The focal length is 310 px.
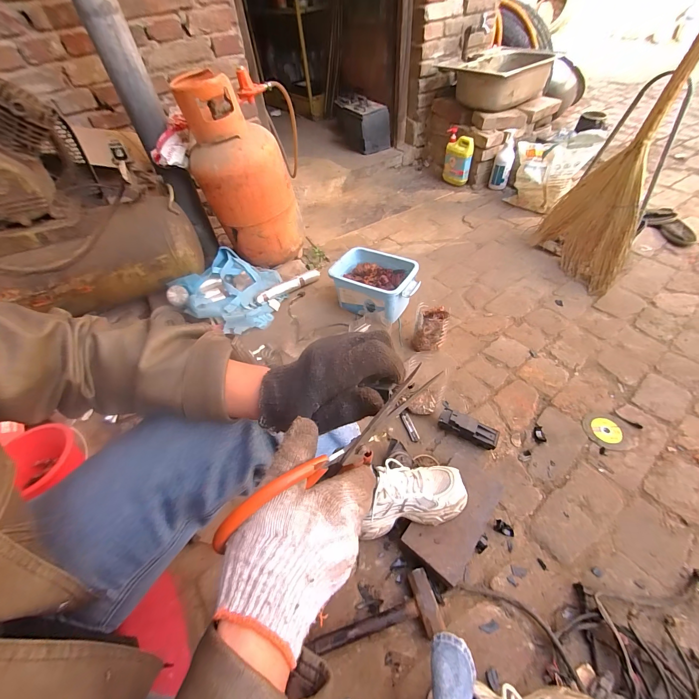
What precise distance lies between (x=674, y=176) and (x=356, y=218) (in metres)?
1.526

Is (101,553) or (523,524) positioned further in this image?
(523,524)

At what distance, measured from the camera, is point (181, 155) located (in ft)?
3.441

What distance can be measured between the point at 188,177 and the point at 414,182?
1139 millimetres

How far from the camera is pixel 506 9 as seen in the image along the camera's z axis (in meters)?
1.480

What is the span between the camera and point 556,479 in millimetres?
698

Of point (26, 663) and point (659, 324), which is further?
point (659, 324)

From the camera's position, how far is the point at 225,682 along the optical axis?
0.158m

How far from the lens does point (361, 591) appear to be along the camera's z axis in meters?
0.608

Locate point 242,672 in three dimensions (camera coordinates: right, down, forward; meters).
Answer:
(-0.055, 0.166, 0.161)

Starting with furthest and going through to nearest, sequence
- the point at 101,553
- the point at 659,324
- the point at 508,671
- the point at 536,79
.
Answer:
the point at 536,79 > the point at 659,324 > the point at 508,671 > the point at 101,553

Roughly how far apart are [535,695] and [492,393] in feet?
1.858

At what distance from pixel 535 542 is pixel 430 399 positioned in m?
0.370

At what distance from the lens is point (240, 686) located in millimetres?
157

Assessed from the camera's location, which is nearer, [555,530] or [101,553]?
[101,553]

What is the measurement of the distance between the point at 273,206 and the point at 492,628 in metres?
1.270

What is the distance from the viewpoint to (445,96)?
1.596m

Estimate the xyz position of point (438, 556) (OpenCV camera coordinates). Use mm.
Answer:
(166, 386, 586)

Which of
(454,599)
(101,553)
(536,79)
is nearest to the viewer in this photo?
(101,553)

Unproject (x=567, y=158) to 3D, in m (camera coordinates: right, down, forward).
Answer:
(0.865, -0.758, 1.249)

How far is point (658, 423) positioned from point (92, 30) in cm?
180.5

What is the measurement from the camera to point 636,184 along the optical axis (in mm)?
964

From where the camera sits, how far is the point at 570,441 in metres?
0.747
